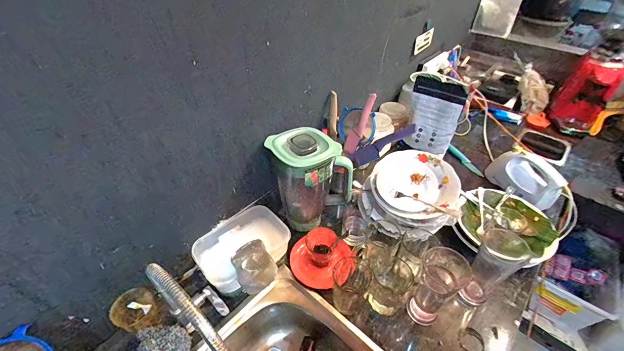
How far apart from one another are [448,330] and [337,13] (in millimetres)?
719

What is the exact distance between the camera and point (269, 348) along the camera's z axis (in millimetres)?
675

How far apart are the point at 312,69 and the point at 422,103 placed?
448mm

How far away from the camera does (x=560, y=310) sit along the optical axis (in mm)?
1179

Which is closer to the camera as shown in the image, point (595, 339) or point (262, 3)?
point (262, 3)

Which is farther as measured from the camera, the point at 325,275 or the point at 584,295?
the point at 584,295

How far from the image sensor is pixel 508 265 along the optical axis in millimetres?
650

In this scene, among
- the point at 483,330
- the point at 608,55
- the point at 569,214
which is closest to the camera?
the point at 483,330

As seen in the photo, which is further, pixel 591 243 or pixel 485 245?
pixel 591 243

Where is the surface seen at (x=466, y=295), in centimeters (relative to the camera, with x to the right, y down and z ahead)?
(34.3, 26.6, 64.9)

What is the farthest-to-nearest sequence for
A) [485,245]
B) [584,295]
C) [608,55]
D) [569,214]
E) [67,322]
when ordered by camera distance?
1. [584,295]
2. [608,55]
3. [569,214]
4. [485,245]
5. [67,322]

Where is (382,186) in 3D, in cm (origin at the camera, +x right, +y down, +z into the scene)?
(17.8, 2.9, 73.9)

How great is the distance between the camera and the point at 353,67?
2.646 feet

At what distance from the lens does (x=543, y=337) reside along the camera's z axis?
1.316 meters

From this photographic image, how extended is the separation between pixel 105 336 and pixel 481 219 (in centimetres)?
89.1

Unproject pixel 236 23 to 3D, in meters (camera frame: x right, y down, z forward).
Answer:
(-0.127, -0.257, 0.493)

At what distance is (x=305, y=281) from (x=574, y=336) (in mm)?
1296

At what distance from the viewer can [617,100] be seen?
116.0 cm

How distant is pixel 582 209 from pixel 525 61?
0.722m

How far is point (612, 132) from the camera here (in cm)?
111.1

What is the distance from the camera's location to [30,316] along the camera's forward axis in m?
0.458

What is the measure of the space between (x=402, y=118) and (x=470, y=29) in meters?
0.785

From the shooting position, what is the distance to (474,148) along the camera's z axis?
1.089 m
